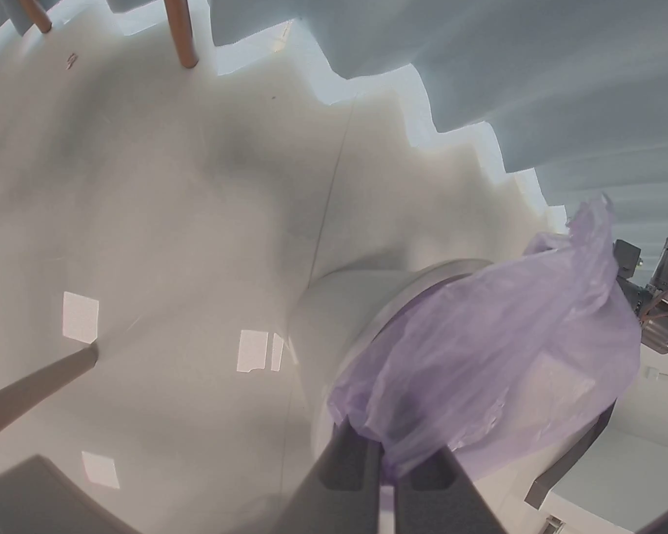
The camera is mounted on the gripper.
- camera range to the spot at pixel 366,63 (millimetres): 297
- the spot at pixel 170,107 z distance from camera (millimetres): 292
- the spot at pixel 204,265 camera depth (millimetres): 327
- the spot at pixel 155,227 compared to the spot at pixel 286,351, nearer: spot at pixel 155,227
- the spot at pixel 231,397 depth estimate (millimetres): 346
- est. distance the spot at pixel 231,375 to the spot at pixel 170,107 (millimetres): 386
